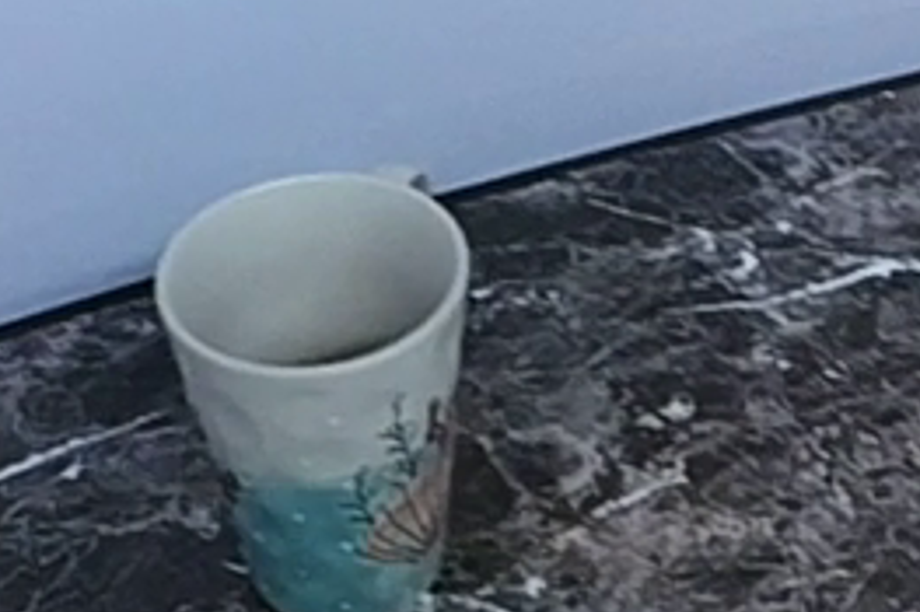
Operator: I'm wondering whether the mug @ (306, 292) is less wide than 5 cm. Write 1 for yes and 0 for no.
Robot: 0
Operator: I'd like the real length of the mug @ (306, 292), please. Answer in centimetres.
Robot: The longest measurement of the mug @ (306, 292) is around 15.1 cm.
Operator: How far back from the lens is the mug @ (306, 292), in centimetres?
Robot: The camera is separated from the mug @ (306, 292) by 39.9 cm.
